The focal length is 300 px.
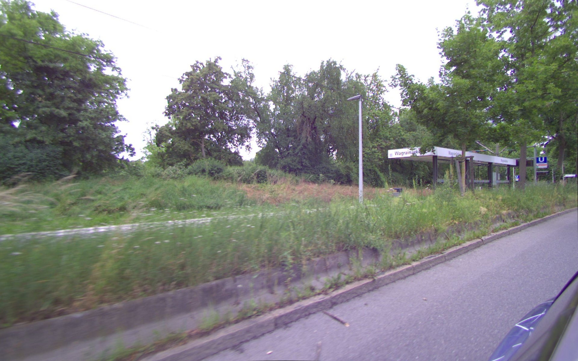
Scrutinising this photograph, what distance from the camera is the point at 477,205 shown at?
8.48 metres

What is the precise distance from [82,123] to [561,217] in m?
24.1

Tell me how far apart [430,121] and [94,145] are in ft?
65.6

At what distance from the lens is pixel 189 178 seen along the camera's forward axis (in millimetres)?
20657

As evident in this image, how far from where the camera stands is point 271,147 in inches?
1295

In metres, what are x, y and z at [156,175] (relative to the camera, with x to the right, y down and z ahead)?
(-8.99, -0.11, 20.85)

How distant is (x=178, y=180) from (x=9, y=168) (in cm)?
857

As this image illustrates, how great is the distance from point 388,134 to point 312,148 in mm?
9819

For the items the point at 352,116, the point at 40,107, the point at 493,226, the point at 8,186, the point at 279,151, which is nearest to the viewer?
the point at 493,226

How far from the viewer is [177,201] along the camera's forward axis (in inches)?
666

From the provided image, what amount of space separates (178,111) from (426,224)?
24094 millimetres

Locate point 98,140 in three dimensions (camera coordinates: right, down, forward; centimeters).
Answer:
(-1186, -221, 1901)

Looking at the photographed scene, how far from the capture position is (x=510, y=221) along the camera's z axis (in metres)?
8.96

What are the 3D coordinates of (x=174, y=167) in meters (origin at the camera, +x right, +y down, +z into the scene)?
(-9.60, -0.81, 25.86)

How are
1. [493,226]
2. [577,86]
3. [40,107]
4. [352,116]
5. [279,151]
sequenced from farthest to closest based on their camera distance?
[279,151] → [352,116] → [40,107] → [577,86] → [493,226]

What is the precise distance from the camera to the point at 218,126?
26309 mm

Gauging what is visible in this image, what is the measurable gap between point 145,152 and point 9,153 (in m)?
40.7

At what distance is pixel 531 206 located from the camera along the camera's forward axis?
11522 mm

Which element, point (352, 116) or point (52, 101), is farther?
point (352, 116)

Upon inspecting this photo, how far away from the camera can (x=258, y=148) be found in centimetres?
3148

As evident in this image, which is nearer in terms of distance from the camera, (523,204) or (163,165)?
(523,204)

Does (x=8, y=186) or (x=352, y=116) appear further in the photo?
(x=352, y=116)

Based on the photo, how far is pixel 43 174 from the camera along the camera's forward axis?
17.2m
